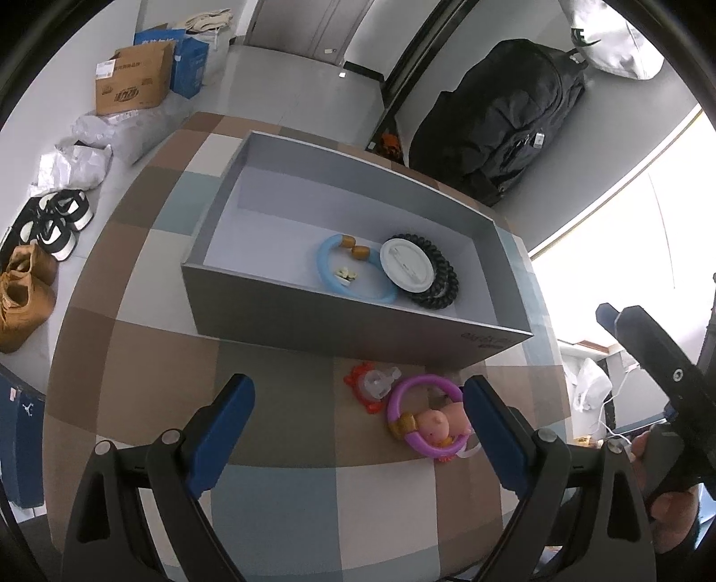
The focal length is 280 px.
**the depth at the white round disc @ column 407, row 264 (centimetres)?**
17.9cm.

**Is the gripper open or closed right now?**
It's open.

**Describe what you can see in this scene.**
A table with a checked covering fills most of the view, with an open box and a few small colourful items on it. Parts of a dark gripper with blue pads reach in from the edges. Shoes, bags and cardboard boxes sit on the floor around the table, and a black bag is near the wall.

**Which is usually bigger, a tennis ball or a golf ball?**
A tennis ball is bigger than a golf ball.

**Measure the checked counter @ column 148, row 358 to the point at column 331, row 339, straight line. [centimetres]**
9.4cm.

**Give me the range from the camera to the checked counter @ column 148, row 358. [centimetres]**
10.5cm.

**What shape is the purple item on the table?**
A round ring.

